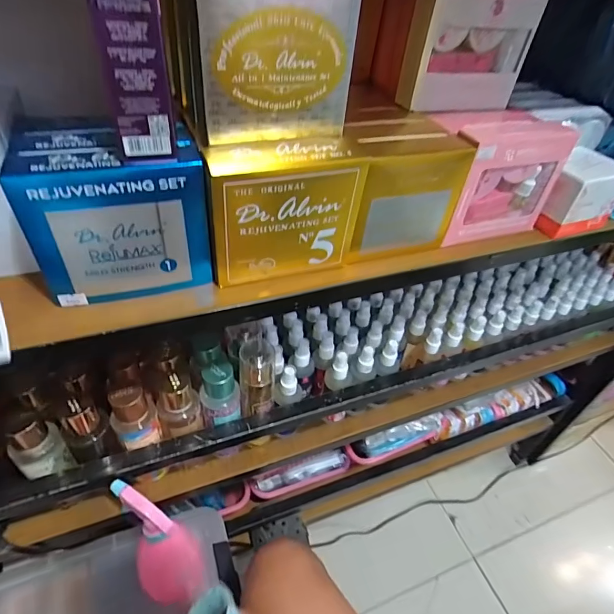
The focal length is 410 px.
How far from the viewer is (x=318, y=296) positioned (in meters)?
0.405

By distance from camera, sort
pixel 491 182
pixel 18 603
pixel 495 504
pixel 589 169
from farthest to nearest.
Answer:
pixel 495 504, pixel 18 603, pixel 589 169, pixel 491 182

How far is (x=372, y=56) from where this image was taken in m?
0.511

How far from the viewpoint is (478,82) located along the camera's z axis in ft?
1.519

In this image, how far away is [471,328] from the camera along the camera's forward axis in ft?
2.210

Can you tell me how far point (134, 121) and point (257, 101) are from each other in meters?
0.093

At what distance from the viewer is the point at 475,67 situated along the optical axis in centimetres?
45.3

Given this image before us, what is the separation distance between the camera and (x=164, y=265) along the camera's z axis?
1.177 feet

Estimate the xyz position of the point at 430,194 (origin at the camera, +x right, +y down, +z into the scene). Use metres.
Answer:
(0.131, -0.119, 0.433)

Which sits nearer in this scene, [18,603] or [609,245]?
[18,603]

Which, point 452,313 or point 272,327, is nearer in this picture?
point 272,327

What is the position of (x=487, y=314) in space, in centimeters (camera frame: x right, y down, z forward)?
(31.9, 1.3, 72.3)

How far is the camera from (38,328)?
1.105 ft

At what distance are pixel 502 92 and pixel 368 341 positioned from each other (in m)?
0.377

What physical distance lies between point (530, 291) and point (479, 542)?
2.434ft

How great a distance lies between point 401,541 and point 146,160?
3.827 feet

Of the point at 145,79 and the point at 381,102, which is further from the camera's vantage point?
the point at 381,102

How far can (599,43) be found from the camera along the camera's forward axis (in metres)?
0.550

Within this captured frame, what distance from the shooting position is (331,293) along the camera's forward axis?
405mm

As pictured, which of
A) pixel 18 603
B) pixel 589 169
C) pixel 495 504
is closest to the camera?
pixel 589 169

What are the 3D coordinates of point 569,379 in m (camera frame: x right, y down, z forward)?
(0.673, 0.185, 1.048)

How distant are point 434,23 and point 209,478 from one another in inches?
24.79

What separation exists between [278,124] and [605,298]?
74.4 cm
